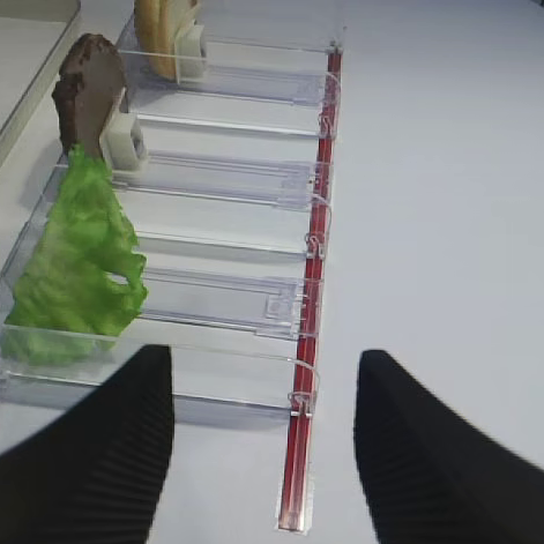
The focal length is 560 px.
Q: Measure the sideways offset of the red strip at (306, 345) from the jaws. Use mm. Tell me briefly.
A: Estimate: 21 millimetres right.
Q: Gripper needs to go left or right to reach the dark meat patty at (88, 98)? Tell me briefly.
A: Left, as far as I can tell.
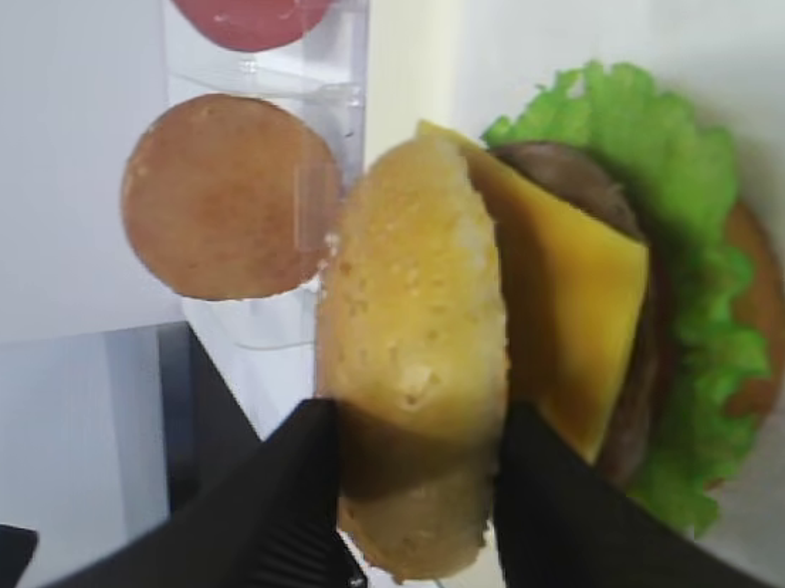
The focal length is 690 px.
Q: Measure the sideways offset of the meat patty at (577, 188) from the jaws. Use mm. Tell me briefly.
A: Estimate: 30 millimetres right.
